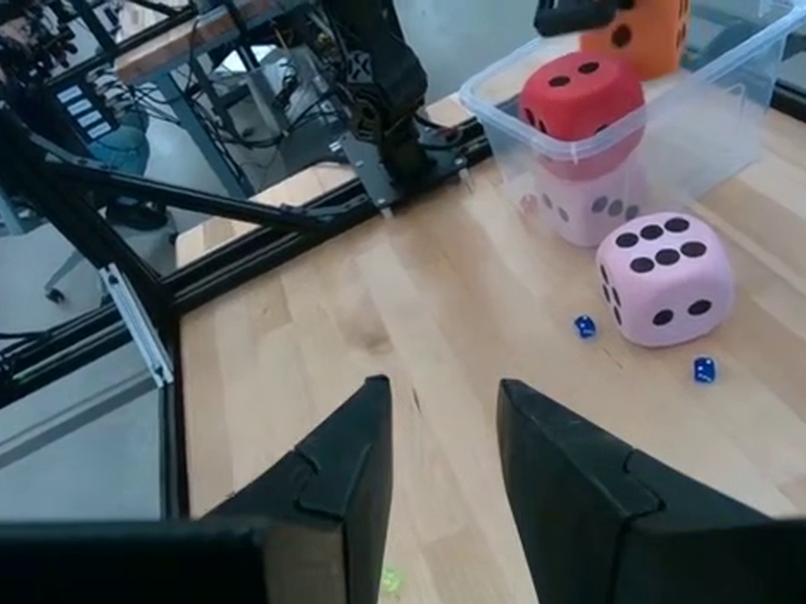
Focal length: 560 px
If a crop mistakenly cut the red die @ (582,92) out of the photo, which half was removed, left or right? right
Trimming the image upward from its lower edge, which of the pink die @ (663,261) or the small blue die @ (705,363) is the first to be trimmed off? the small blue die
Of the two upright gridlines in a rule-of-thirds overlay, which one, right or left, is more distant from the pink die @ (663,261)? left
A curtain drawn sideways across the camera's view hides the red die @ (582,92) sooner than the small blue die @ (705,363). Was it drawn from the left or right? left
To drop the pink die @ (663,261) out of the shot soonest, which way should the camera pan, right or left? left
